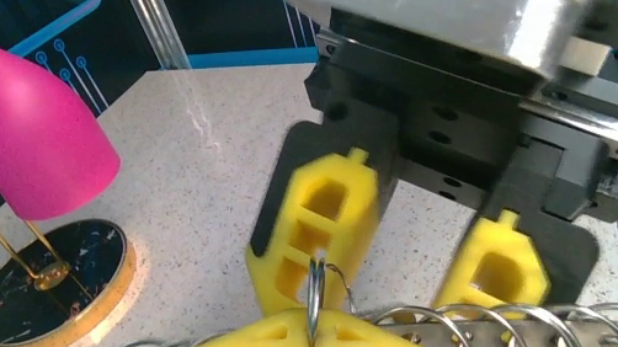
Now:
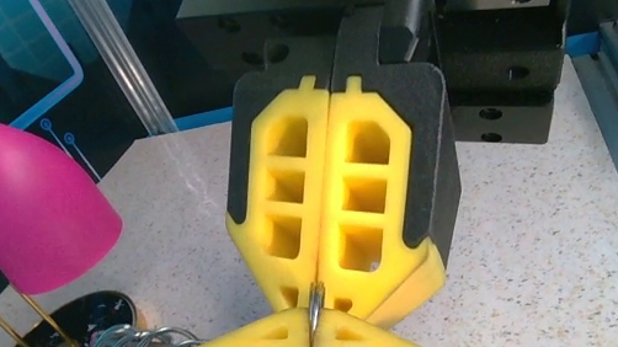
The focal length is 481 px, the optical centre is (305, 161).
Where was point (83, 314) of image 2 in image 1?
[76, 238]
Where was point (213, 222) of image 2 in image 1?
[211, 167]
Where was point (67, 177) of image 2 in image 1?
[70, 114]
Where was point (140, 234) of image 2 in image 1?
[140, 168]
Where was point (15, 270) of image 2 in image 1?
[12, 195]
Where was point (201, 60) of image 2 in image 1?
[221, 0]
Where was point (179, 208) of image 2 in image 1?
[180, 148]
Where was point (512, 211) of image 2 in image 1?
hidden
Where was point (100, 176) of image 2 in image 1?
[108, 103]
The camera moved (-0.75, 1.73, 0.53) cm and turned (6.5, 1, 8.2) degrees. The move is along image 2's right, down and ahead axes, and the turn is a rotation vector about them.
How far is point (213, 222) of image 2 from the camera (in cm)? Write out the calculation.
Same point in image 1: (211, 167)
Lens distortion: small
Without the rotation = (211, 167) rotated by (-6.5, -1, -8.2) degrees = (207, 236)
Disparity in y = 236 - 222 = 14 px
Pixels from centre = 236 - 161 = 75 px
Depth = (focal length · move down - pixels from centre · move ahead) / disparity = (481 · 1.73 - 75 · 0.53) / 14 = (832.13 - 39.75) / 14 = 792.38 / 14 = 56.6 cm
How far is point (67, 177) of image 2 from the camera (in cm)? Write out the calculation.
Same point in image 1: (70, 114)
Lens distortion: small
Without the rotation = (70, 114) rotated by (-6.5, -1, -8.2) degrees = (59, 203)
Disparity in y = 203 - 177 = 26 px
Pixels from centre = 203 - 161 = 42 px
Depth = (focal length · move down - pixels from centre · move ahead) / disparity = (481 · 1.73 - 42 · 0.53) / 26 = (832.13 - 22.26) / 26 = 809.87 / 26 = 31.1 cm
